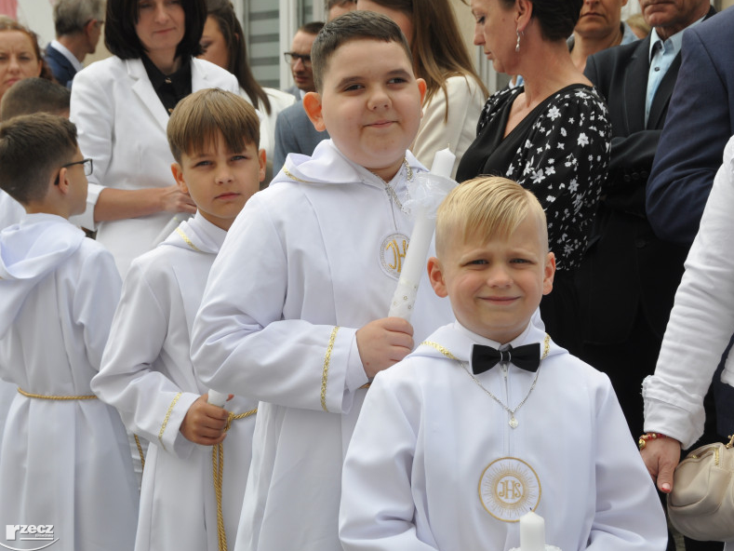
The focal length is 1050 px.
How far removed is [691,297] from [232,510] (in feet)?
4.70

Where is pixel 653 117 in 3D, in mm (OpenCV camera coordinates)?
(948, -522, 3521)

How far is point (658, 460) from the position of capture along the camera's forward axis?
2.39 meters

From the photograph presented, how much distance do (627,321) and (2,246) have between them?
86.7 inches

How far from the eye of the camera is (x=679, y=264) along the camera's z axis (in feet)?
11.0

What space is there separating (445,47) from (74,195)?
4.80 ft

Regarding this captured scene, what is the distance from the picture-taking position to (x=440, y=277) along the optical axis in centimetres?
220

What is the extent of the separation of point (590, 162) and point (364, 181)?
776 millimetres

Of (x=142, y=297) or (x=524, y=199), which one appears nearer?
(x=524, y=199)

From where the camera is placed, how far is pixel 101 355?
12.0ft

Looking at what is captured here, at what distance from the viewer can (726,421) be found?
2829mm

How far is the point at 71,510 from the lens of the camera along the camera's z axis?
11.8 ft

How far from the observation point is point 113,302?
3.68m

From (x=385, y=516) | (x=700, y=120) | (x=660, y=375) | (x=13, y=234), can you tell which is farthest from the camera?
(x=13, y=234)

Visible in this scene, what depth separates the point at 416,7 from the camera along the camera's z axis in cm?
366

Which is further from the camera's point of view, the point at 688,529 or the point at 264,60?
the point at 264,60

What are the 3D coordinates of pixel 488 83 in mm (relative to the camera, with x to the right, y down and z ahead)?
(804, -1269, 6984)

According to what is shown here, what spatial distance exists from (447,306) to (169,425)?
94cm

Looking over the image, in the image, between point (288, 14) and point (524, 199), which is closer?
point (524, 199)

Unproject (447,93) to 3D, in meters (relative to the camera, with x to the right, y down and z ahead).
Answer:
(0.27, -0.61, 3.55)

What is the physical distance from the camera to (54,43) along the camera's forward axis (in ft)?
21.1

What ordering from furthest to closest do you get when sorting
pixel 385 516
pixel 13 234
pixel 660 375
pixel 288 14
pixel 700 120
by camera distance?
pixel 288 14, pixel 13 234, pixel 700 120, pixel 660 375, pixel 385 516

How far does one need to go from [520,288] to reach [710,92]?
1.18 meters
